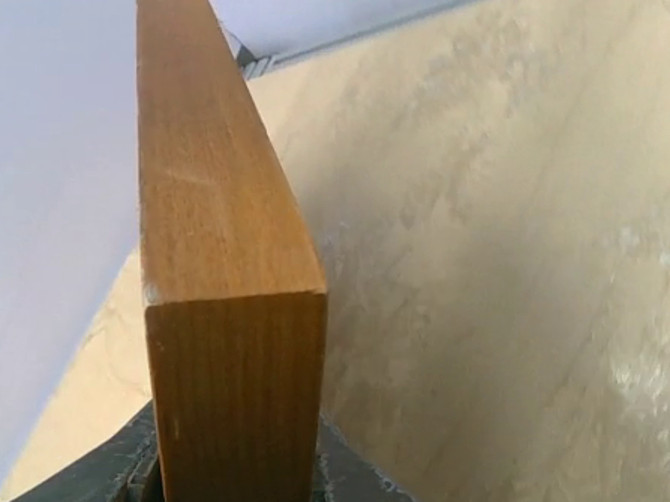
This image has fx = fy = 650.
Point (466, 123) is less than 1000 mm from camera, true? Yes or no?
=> Yes.
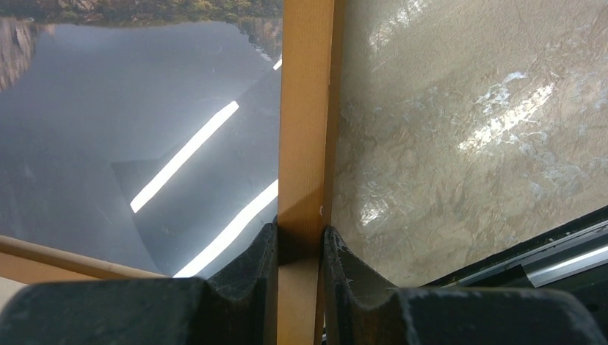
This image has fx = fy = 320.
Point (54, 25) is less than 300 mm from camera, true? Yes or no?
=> Yes.
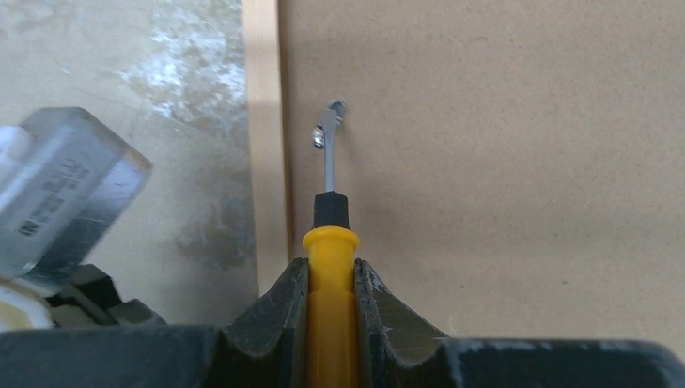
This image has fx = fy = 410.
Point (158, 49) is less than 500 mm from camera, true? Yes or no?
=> Yes.
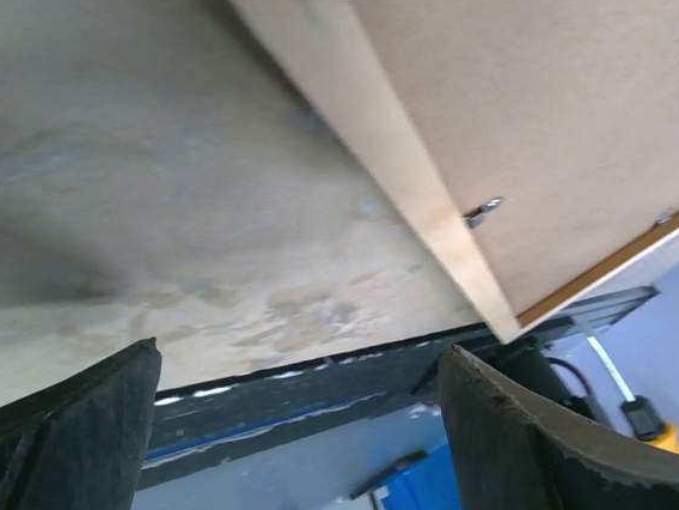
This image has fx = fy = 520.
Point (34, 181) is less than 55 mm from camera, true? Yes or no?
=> No.
